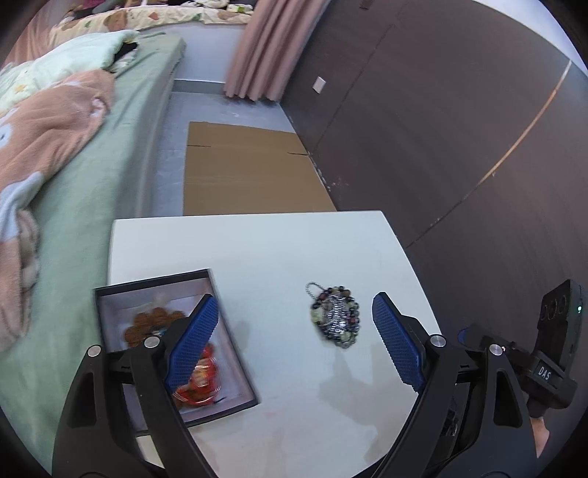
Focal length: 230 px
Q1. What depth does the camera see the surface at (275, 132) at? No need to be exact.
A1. About 131 cm

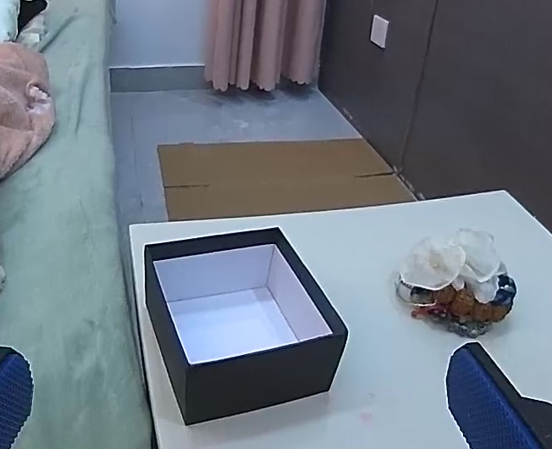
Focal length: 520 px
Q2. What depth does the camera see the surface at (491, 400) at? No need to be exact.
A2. About 9 cm

